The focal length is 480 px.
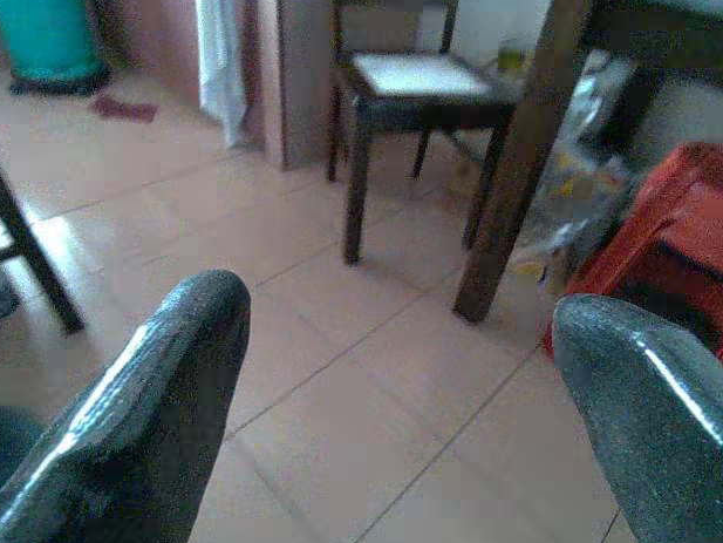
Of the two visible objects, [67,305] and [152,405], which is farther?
[67,305]

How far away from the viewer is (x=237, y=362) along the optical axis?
9.5cm

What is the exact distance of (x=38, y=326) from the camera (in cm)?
96.5

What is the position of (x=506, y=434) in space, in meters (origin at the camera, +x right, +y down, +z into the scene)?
(0.272, 0.305, 0.890)

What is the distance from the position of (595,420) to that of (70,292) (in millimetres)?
1166

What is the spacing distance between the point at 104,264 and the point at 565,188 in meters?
1.047

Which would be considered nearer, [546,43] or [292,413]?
[546,43]

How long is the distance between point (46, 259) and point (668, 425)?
3.217 ft

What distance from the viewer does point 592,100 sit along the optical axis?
43.56 inches

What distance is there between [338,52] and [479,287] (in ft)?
2.116

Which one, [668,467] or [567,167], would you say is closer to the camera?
[668,467]

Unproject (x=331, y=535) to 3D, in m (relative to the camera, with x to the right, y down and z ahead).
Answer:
(-0.048, 0.411, 0.744)

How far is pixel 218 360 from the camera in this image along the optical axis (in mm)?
83

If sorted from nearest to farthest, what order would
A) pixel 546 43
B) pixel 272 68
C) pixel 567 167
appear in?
1. pixel 546 43
2. pixel 567 167
3. pixel 272 68

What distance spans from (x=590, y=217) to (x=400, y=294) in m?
0.459

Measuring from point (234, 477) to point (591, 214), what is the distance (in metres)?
0.895

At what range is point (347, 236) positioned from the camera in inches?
44.72

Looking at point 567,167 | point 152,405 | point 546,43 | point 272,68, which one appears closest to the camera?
point 152,405

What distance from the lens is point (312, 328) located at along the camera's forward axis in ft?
3.369

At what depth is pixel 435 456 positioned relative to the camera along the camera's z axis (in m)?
0.848

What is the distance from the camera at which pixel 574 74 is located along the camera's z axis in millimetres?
701

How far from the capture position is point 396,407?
2.983 ft

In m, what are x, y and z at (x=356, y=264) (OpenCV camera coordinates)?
(-0.012, -0.017, 1.192)
